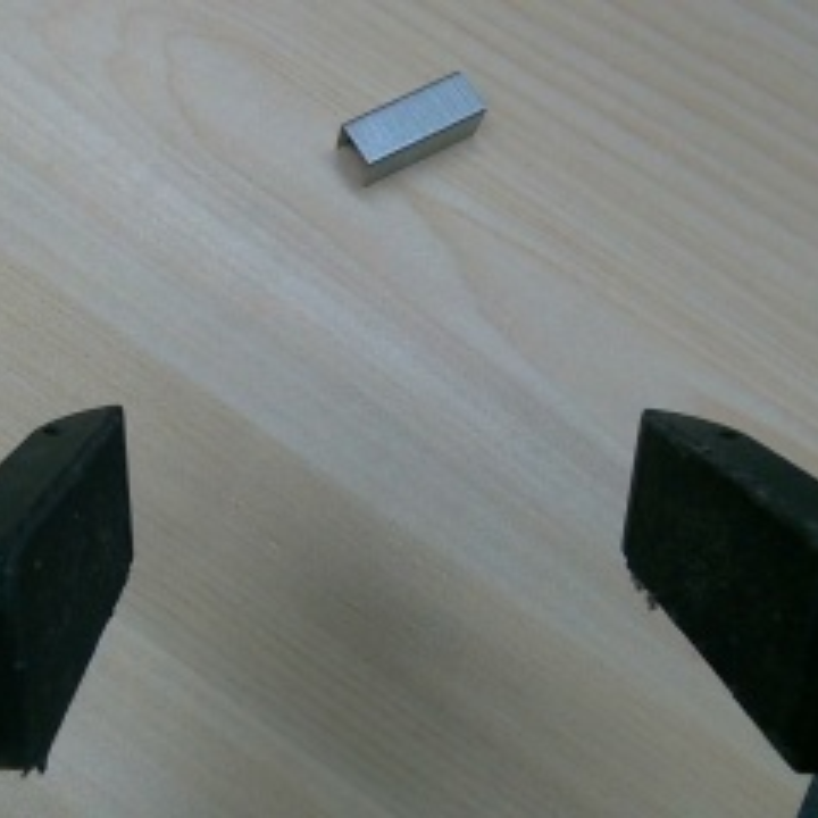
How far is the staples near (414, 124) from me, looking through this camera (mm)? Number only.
174
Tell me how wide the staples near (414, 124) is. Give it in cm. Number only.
1.5
